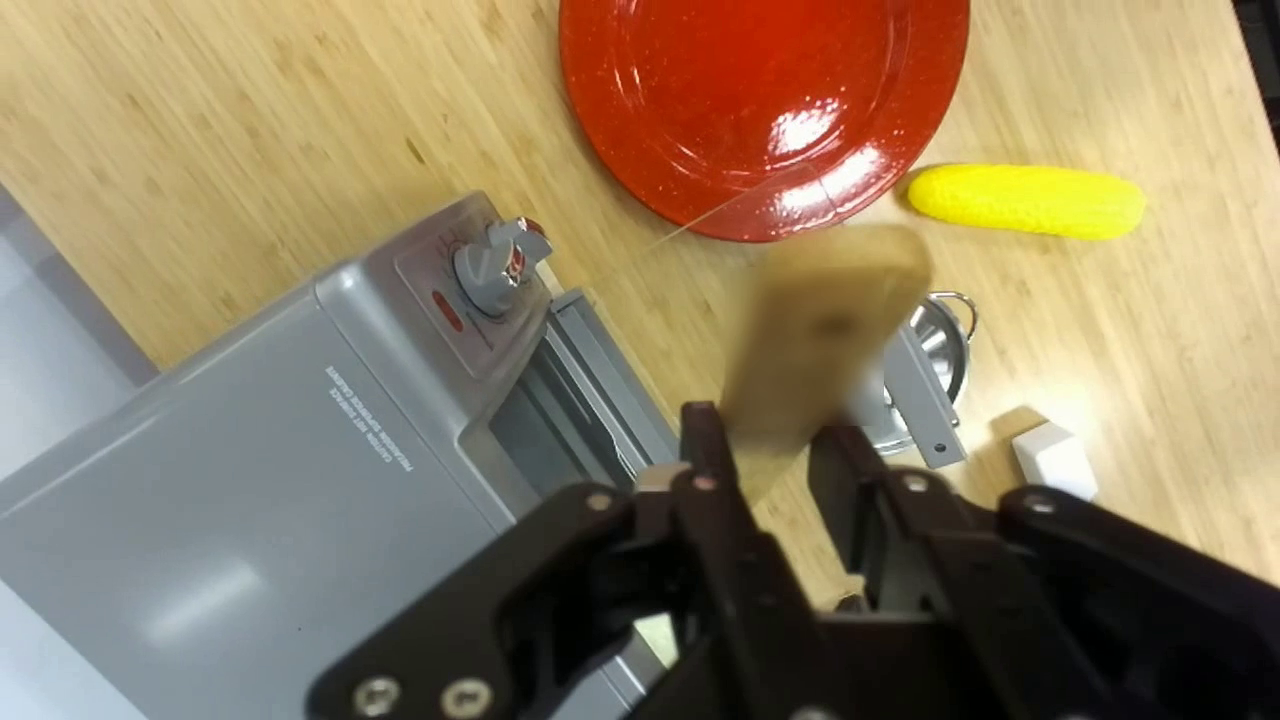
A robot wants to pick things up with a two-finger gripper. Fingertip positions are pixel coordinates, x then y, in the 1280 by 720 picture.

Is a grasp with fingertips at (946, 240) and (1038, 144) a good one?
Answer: Yes

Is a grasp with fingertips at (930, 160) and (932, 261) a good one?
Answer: No

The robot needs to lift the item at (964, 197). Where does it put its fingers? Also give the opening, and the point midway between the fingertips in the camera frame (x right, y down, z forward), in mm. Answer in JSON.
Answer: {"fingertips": [[999, 242], [1022, 149]], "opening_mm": 64, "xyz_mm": [258, -116, 510]}

